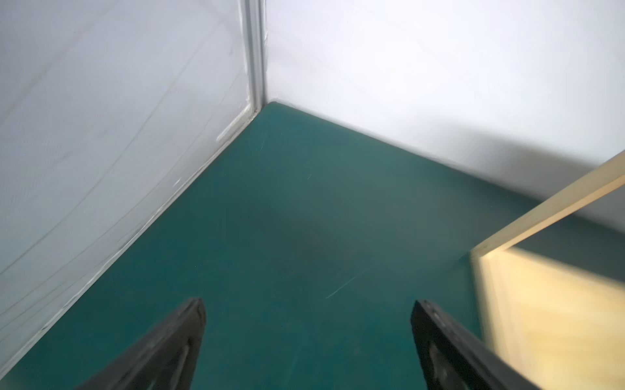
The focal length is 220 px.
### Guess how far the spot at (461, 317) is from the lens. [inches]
10.3

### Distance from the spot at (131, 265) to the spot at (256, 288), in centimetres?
15.2

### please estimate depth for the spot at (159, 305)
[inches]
9.3

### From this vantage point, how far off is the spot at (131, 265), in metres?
0.260

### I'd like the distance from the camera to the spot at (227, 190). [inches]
13.3

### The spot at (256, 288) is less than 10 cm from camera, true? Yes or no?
No

